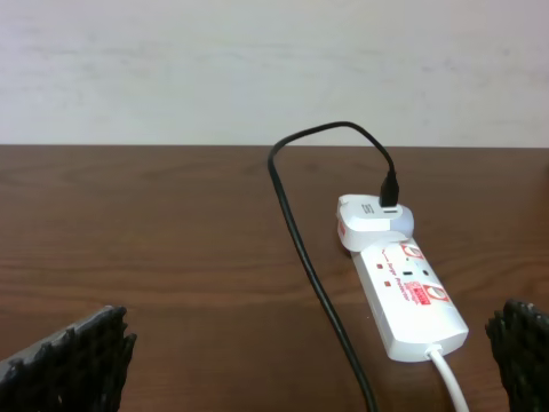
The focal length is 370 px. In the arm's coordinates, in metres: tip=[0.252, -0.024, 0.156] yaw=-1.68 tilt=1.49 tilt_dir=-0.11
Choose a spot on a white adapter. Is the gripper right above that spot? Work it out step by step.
White adapter: pixel (373, 215)
Going straight down, the gripper lands: below the image
Gap right in the image ≈ 0.070 m
Gap up in the image ≈ 0.235 m
Image right, in the arm's axes = (cos(yaw), sin(yaw)) = (cos(-1.68), sin(-1.68)) = (-0.109, -0.994)
Image up, in the arm's axes = (-sin(yaw), cos(yaw)) = (0.994, -0.109)
Move = gap right × image right + gap up × image up = 0.070 × (-0.109, -0.994) + 0.235 × (0.994, -0.109) = (0.226, -0.095) m
Target = tip + move = (0.252, -0.024) + (0.226, -0.095) = (0.478, -0.119) m
Distance to move = √(0.226² + (-0.095)²) = 0.245 m
Lined up (within 0.02 m)? 0.245 ≥ 0.02, so no
